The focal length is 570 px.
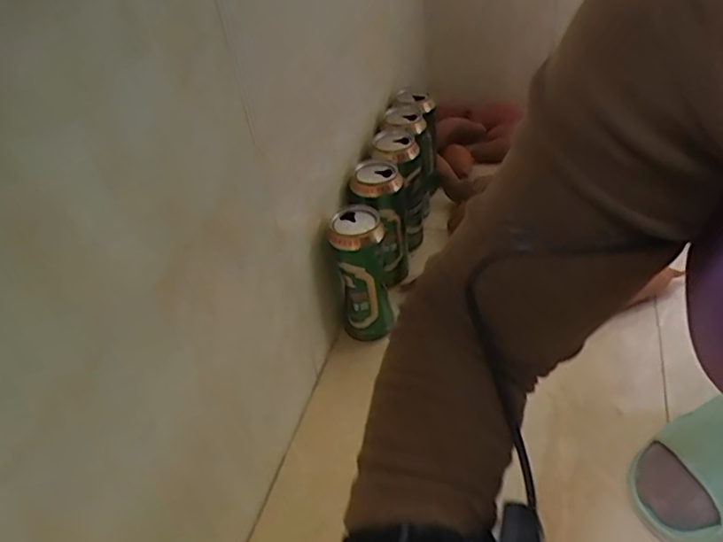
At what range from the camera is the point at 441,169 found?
89.0cm

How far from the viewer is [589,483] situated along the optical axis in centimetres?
56.6

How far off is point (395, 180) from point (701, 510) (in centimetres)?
42.8

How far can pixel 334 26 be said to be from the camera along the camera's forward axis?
617 mm

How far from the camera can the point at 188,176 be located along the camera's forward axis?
0.364 metres

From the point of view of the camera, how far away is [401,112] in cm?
75.3

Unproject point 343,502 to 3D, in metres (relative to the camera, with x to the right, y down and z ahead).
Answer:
(-0.017, 0.221, 0.548)

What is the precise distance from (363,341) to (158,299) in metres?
0.346

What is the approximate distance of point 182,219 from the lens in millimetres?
380

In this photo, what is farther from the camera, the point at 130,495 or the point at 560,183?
the point at 130,495

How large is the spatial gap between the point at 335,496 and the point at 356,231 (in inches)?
10.33

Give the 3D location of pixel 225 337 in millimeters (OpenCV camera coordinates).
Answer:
(-104, 51, 438)

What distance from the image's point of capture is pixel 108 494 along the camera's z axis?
0.346m

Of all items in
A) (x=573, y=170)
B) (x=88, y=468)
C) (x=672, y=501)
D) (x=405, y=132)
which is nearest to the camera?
(x=573, y=170)

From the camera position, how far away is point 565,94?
0.254 m

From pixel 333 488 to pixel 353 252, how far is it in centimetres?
23.4

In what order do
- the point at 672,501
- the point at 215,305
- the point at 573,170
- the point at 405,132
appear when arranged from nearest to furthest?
1. the point at 573,170
2. the point at 215,305
3. the point at 672,501
4. the point at 405,132

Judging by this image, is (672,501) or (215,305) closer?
(215,305)

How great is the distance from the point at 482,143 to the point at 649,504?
0.629 m

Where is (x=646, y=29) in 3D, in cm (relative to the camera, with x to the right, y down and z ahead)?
(11.1, -9.4, 22.3)

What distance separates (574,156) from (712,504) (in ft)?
1.261

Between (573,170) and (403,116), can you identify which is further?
(403,116)

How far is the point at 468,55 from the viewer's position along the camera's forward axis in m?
0.983
